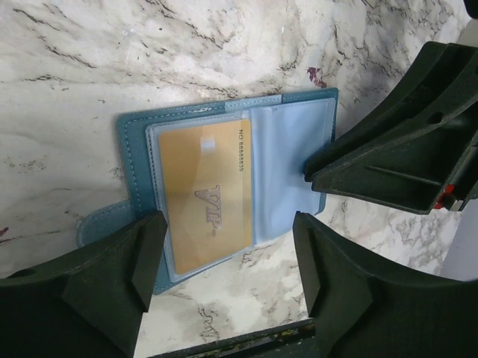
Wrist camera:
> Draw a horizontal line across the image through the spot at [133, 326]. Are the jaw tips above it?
yes
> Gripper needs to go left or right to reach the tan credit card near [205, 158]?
left
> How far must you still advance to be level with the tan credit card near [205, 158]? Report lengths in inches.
1.2
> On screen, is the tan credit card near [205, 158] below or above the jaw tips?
above
